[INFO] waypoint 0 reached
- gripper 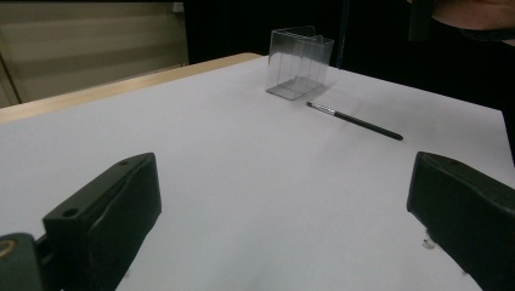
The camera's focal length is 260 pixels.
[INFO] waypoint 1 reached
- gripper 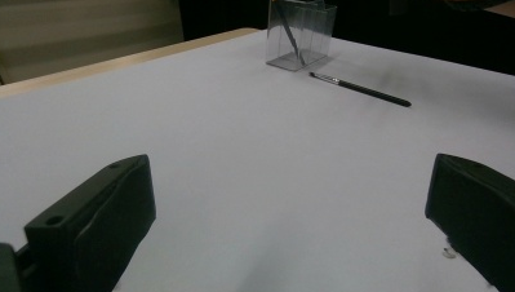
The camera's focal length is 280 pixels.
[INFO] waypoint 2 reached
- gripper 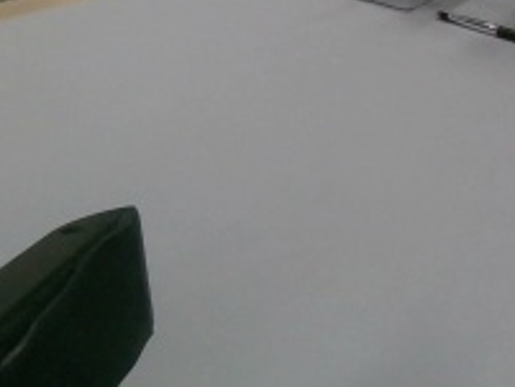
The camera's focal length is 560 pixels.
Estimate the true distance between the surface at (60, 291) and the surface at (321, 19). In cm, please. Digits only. 36.9
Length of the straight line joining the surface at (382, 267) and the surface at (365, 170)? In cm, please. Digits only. 6.4
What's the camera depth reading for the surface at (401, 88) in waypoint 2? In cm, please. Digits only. 31.6
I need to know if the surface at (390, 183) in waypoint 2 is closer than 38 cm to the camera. Yes.
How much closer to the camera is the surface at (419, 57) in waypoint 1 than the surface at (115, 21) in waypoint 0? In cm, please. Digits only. 81.0
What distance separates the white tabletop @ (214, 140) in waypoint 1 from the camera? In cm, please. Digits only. 27.6
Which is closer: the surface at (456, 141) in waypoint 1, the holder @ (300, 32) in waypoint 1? surface at (456, 141) in waypoint 1
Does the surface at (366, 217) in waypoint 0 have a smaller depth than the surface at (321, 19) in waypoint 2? Yes.
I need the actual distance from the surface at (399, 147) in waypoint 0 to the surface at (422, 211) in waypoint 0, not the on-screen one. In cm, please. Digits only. 29.3
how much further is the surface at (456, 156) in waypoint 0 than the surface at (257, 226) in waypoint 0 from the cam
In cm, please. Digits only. 12.4
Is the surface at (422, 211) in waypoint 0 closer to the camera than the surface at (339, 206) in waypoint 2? Yes.
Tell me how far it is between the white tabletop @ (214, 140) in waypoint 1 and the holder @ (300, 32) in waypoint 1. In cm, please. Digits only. 23.7
